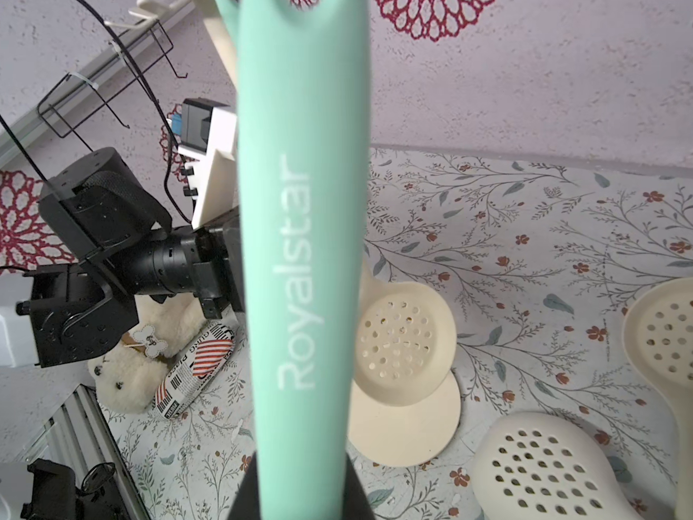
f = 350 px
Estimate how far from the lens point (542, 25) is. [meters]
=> 0.505
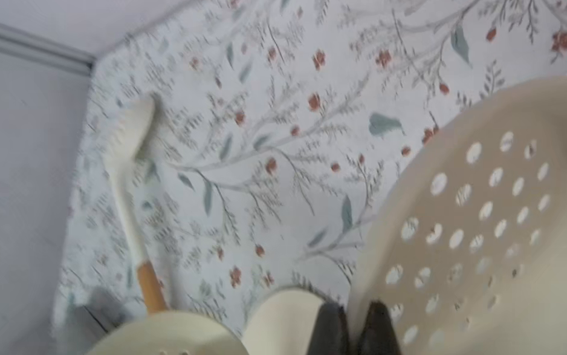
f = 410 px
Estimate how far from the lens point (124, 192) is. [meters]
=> 0.572
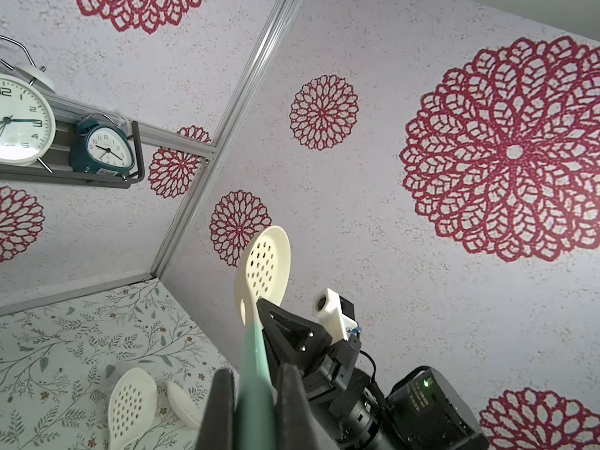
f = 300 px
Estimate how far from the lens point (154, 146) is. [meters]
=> 0.646
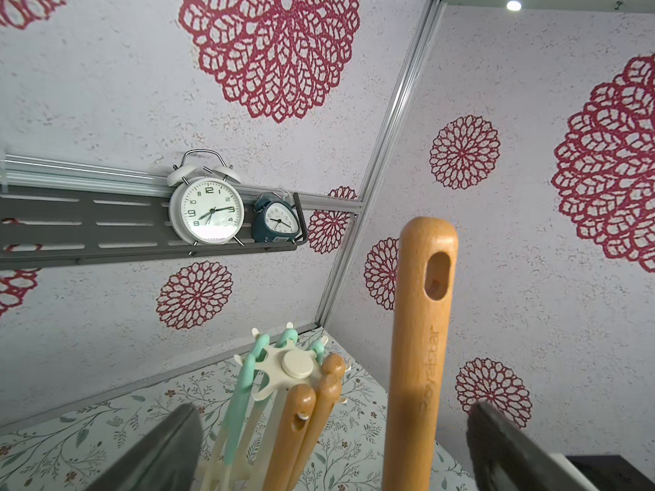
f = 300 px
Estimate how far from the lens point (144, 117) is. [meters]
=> 0.461
